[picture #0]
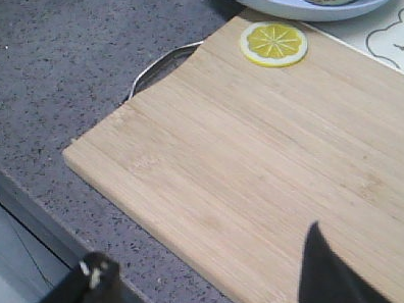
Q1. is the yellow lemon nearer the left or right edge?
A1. right

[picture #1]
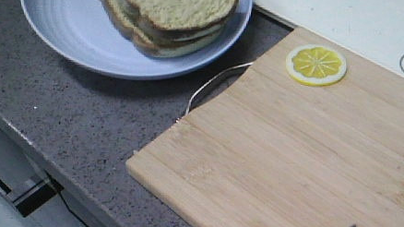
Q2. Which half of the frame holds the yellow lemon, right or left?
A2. right

